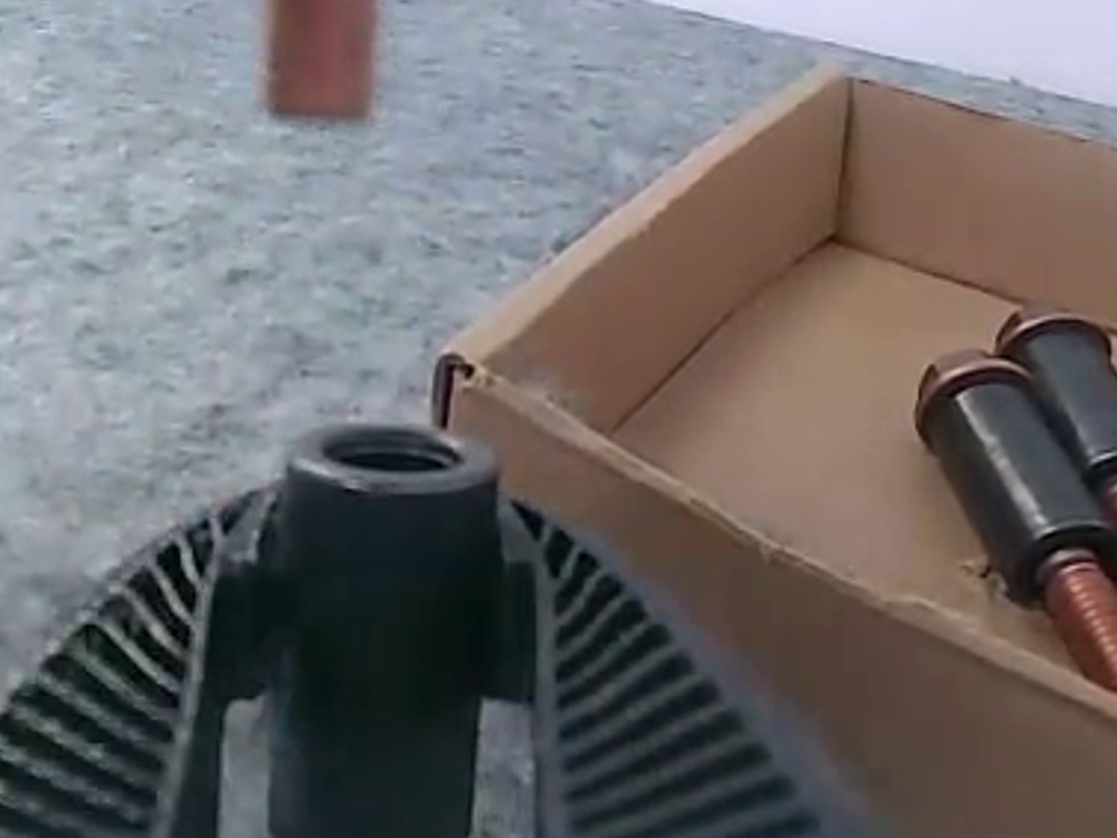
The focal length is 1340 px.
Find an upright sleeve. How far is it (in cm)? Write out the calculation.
Position in the image: (377, 641)
Endpoints: (268, 652), (499, 652)
Apparent size = 499 - 268 = 231 px
Physical size ~ 2.1 cm
Depth = focal length * physical size / apparent size = 1340 * 2.1 / 231 = 12.2 cm
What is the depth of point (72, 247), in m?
0.30
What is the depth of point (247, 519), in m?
0.13
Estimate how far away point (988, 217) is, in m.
0.29
